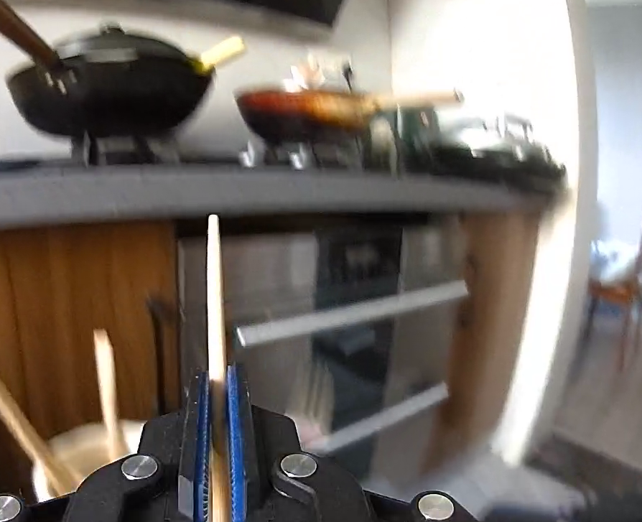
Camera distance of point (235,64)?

108.1 centimeters.

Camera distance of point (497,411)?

121.9 centimeters.

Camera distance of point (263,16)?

103.6 centimeters.

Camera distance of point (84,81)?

50.3 centimeters.

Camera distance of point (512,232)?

102.1 centimeters.

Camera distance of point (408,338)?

79.6 centimeters.

